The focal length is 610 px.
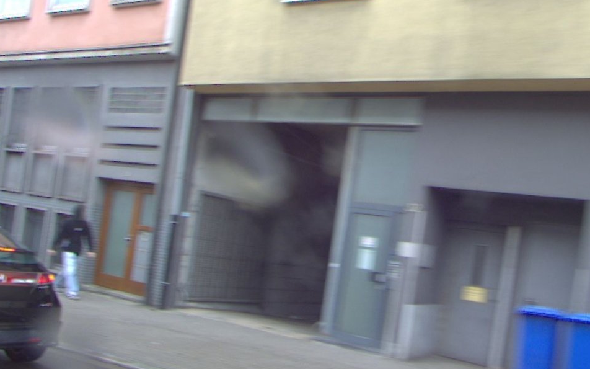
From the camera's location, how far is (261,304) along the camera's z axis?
45.4ft

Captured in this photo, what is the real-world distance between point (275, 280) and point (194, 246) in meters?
2.62

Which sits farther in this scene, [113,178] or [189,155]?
[113,178]

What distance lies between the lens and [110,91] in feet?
46.0

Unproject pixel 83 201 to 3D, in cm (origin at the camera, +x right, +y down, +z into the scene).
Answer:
(-450, 39, 1398)

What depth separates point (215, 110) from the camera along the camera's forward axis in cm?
1222

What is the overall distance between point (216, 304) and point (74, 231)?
120 inches

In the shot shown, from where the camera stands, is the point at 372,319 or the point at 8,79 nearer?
the point at 372,319

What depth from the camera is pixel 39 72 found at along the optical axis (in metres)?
15.9

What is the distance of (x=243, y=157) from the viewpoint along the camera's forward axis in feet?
43.4

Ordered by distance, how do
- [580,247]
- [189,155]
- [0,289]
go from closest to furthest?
[0,289] → [580,247] → [189,155]

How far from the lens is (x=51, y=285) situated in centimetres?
624

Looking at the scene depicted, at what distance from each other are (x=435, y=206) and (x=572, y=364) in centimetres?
325

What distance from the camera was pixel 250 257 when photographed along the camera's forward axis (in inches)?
534

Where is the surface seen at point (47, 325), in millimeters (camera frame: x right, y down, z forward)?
(-2337, 1309, 6080)

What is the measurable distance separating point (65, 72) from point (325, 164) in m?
6.21

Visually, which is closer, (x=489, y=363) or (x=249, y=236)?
(x=489, y=363)

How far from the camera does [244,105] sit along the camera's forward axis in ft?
38.5

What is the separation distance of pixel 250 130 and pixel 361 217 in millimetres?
4378

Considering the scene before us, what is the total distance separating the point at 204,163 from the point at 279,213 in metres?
2.47

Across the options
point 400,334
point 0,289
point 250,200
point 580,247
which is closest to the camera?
point 0,289

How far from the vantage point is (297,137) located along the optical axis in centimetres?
1453

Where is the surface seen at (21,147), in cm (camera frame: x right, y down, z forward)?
(-649, -77, 1599)
